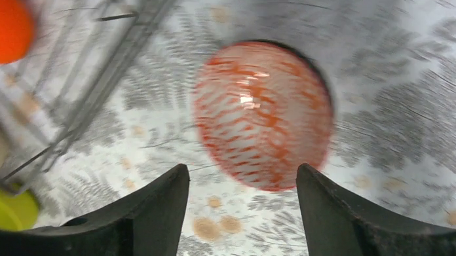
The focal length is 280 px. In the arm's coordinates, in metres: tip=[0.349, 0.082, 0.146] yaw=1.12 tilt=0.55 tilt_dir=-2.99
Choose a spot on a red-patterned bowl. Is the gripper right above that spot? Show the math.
Red-patterned bowl: at (265, 112)
Spot straight below the gripper: (278, 115)
Error right in the picture ≈ -0.010 m
Error up in the picture ≈ 0.001 m
Picture right, in the arm's axes = (cos(yaw), sin(yaw)) = (cos(1.12), sin(1.12)) = (0.436, 0.900)
Picture up, in the arm's axes = (-sin(yaw), cos(yaw)) = (-0.900, 0.436)
Move = error right × picture right + error up × picture up = -0.010 × (0.436, 0.900) + 0.001 × (-0.900, 0.436) = (-0.005, -0.009) m
Target = tip + move = (0.349, 0.082) + (-0.005, -0.009) = (0.344, 0.073) m
Length of the move = √((-0.005)² + (-0.009)²) = 0.010 m
Lined up (within 0.02 m)? 0.010 < 0.02, so yes
